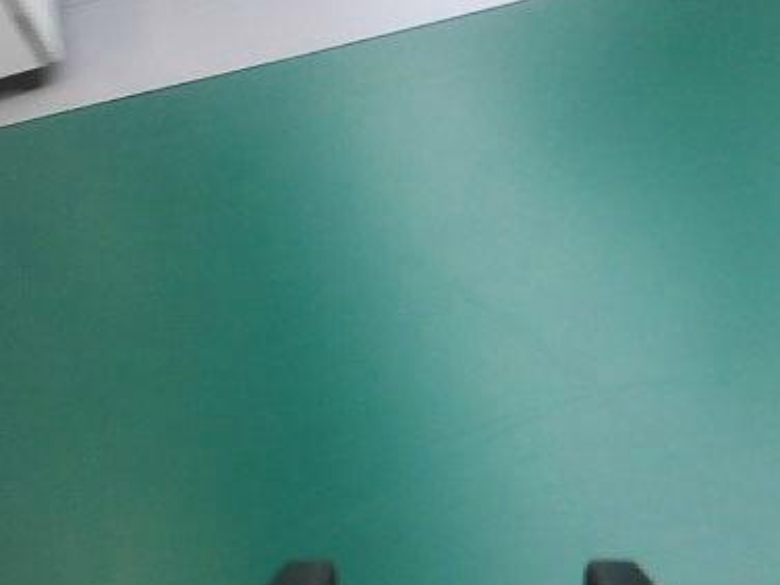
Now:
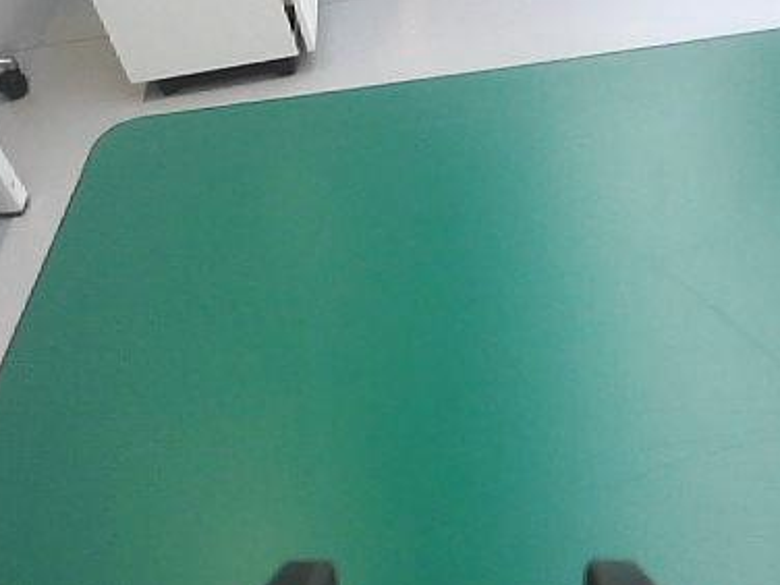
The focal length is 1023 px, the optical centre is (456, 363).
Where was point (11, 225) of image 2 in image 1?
out of view
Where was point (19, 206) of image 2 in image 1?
out of view
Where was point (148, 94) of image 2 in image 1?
out of view
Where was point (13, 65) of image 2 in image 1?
out of view
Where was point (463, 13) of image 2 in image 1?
[213, 6]
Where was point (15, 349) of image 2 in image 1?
out of view
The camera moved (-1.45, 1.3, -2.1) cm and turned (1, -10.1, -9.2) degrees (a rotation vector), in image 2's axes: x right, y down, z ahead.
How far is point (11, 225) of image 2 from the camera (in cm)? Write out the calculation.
Match in image 1: out of view, so can't triangulate
Estimated depth: about 219.1 cm
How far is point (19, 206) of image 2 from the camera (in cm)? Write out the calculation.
Match in image 1: out of view, so can't triangulate
Estimated depth: about 221.1 cm
